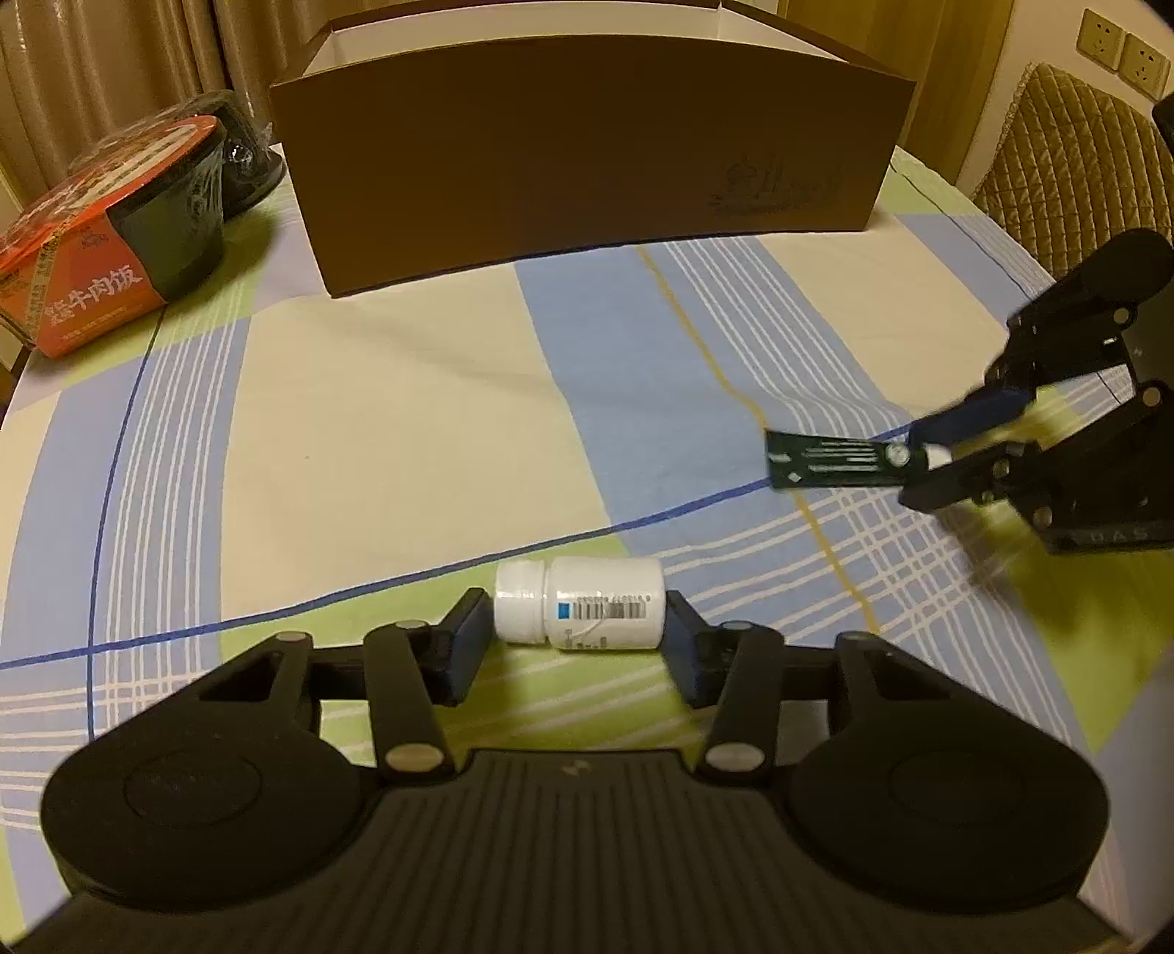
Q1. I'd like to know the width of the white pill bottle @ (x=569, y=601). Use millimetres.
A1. Something like 26 mm.

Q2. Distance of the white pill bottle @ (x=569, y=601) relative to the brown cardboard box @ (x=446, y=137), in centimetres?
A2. ~19.6 cm

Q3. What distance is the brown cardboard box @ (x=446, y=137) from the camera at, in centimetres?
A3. 20.2 cm.

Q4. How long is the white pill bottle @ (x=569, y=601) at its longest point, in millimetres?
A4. About 47 mm, I think.

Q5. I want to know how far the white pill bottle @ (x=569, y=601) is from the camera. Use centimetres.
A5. The depth is 14.5 cm.

